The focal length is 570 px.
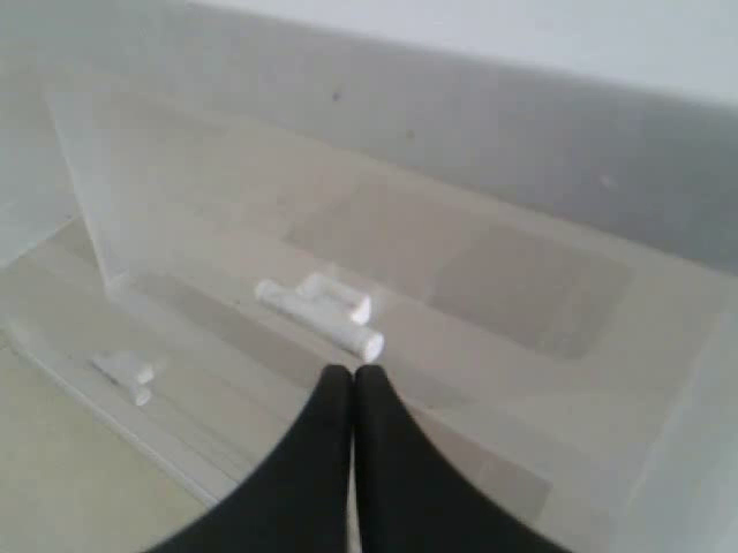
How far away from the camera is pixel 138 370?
32.2 centimetres

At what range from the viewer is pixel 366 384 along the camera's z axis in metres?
0.105

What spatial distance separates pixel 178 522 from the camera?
0.257 meters

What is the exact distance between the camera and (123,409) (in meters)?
0.303

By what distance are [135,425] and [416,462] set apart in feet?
0.843

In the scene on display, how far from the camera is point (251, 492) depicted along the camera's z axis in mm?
71

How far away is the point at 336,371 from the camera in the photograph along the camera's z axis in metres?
0.112

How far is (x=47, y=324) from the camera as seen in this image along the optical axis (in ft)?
1.150

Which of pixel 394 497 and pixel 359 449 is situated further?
pixel 359 449

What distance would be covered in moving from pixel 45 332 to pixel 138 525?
149 mm

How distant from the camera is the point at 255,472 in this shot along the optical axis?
0.253 ft

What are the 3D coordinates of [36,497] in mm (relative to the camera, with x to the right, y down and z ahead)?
(-152, 112, 264)

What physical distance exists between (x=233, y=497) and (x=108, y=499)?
23.4cm

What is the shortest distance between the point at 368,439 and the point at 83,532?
8.83 inches

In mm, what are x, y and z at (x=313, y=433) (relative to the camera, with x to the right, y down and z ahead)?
(-8, 27, 87)

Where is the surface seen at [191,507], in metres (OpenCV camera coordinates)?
(-0.080, 0.116, 0.263)

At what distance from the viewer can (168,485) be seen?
10.70 inches

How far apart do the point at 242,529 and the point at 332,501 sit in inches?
0.46
